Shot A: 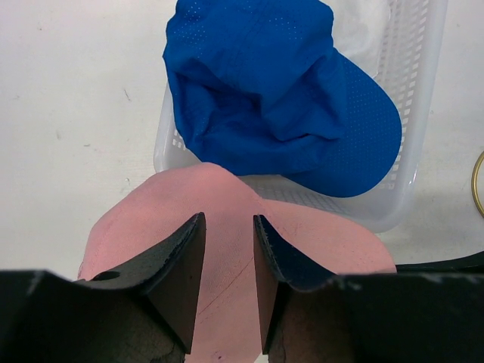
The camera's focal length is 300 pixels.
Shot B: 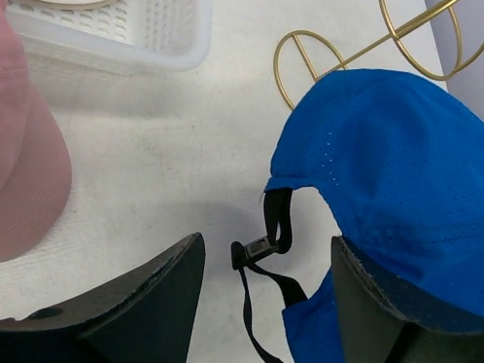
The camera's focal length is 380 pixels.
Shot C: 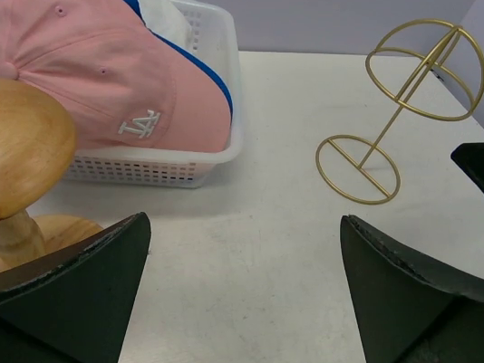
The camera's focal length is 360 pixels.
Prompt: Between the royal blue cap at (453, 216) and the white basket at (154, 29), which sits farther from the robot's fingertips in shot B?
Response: white basket

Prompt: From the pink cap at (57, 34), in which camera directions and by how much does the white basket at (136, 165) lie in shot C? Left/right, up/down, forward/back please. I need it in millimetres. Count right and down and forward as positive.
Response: +28, +104, +110

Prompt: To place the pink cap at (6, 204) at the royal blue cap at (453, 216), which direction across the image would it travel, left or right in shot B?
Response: right

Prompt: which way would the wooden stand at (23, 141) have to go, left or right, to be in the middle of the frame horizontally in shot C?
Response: right

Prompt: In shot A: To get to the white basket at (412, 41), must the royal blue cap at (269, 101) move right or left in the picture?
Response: right

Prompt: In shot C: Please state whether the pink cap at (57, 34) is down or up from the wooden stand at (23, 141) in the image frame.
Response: up

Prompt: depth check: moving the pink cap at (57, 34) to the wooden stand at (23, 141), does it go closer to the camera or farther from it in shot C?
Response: closer

